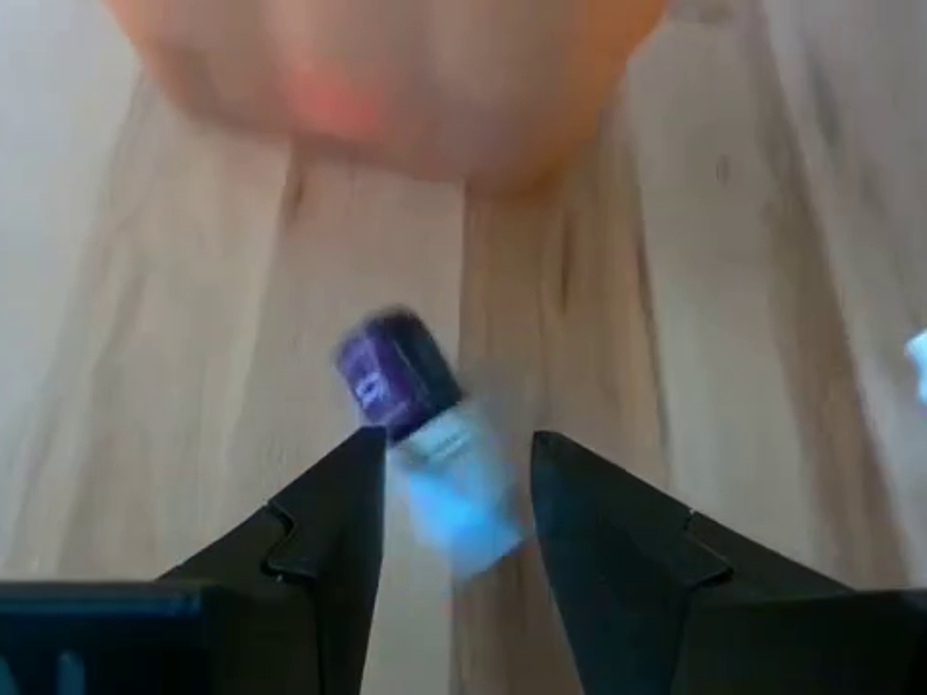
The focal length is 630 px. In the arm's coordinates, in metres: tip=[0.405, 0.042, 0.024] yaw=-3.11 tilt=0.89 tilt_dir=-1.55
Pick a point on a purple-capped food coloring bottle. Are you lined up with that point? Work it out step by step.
Purple-capped food coloring bottle: at (420, 425)
Where the gripper would land if lowered vertically: (468, 472)
Gap right in the image ≈ -0.009 m
Gap up in the image ≈ 0.007 m
Image right, in the arm's axes = (cos(yaw), sin(yaw)) = (cos(-3.11), sin(-3.11)) = (-1.000, -0.032)
Image up, in the arm's axes = (-sin(yaw), cos(yaw)) = (0.032, -1.000)
Move = gap right * image right + gap up * image up = -0.009 * (-1.000, -0.032) + 0.007 * (0.032, -1.000) = (0.009, -0.007) m
Goal = tip + move = (0.405, 0.042) + (0.009, -0.007) = (0.414, 0.035) m
Length of the move = sqrt(0.009^2 + (-0.007)^2) = 0.011 m
Lined up (within 0.02 m)? 0.011 < 0.02, so yes
